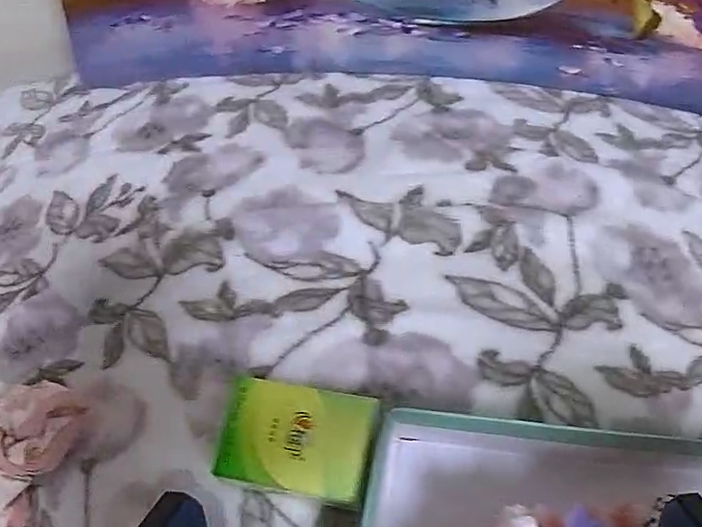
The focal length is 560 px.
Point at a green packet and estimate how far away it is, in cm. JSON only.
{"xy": [302, 440], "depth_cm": 22.0}
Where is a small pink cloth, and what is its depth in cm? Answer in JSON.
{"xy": [21, 436], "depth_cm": 20.7}
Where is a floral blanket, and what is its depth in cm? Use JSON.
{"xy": [453, 244], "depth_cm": 30.2}
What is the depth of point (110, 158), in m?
0.334
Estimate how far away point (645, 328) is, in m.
0.284
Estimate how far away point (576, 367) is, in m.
0.271
